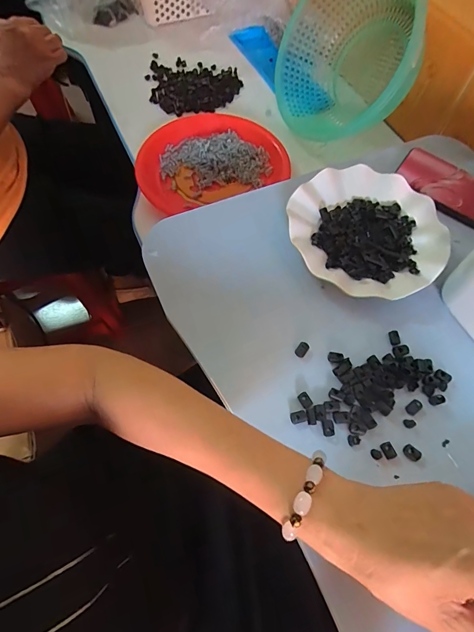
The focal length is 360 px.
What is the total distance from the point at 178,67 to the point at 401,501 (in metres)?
0.762

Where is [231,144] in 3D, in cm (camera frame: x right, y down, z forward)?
(-0.9, -26.7, 56.4)

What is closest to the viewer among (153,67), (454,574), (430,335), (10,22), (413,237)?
(454,574)

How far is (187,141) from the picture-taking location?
0.585 m

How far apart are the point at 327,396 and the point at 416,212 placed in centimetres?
25.6

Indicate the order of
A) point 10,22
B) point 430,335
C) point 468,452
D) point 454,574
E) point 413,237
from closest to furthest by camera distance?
point 454,574 → point 468,452 → point 430,335 → point 413,237 → point 10,22

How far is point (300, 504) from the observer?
0.234m

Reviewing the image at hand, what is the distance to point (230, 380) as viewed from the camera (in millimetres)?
369

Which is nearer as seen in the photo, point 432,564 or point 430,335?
point 432,564

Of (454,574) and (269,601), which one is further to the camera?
(269,601)

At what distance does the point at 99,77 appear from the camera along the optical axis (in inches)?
30.88

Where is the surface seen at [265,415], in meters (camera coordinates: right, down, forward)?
(0.028, 0.096, 0.352)

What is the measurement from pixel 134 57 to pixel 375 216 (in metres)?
0.610

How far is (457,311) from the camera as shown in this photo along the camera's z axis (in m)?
0.386

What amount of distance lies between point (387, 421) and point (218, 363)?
0.178 metres

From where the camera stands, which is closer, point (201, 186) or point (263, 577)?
point (263, 577)

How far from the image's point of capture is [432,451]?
34.6cm

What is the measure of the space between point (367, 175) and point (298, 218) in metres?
0.118

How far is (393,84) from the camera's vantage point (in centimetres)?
46.7

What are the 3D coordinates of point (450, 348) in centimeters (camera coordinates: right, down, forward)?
(22.8, 3.5, 38.6)

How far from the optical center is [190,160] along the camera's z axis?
561mm

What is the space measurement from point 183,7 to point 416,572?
939mm

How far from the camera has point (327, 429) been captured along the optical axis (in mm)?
348
